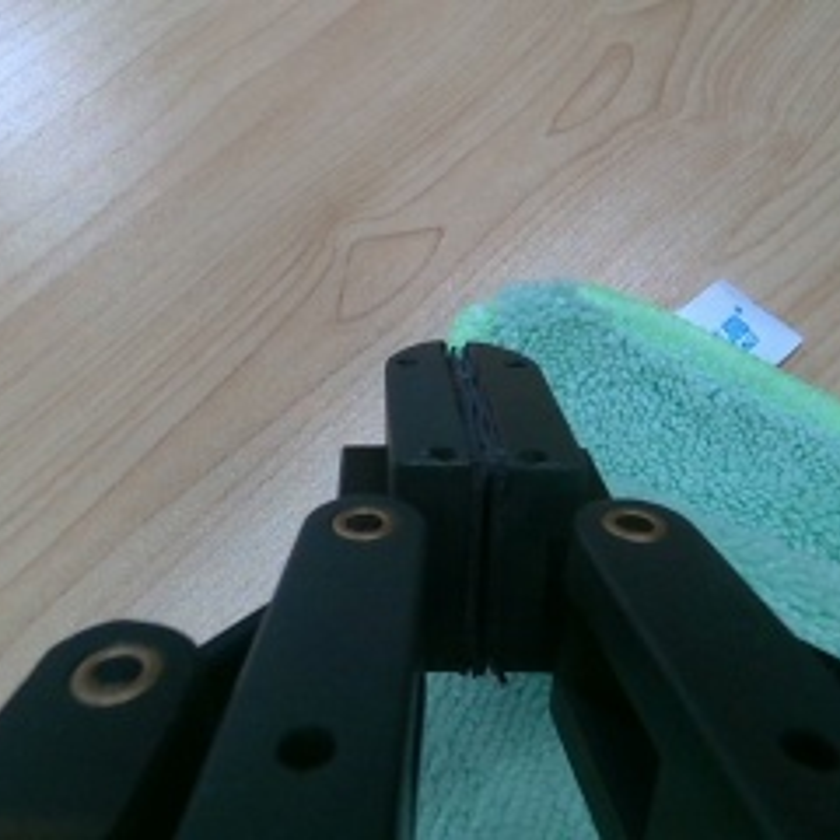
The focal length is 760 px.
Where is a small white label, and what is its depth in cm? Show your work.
Position in the image: (722, 309)
Opposite edges: (696, 295), (794, 349)
Span in the image = √((794 − 696)² + (349 − 295)²) = 112 px
Actual span ≈ 2.2 cm
Depth = focal length × actual span ÷ span in the image = 760 × 2.2 ÷ 112 = 14.9 cm
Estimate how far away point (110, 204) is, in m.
0.17
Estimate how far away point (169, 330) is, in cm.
15.3
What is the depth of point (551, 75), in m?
0.18
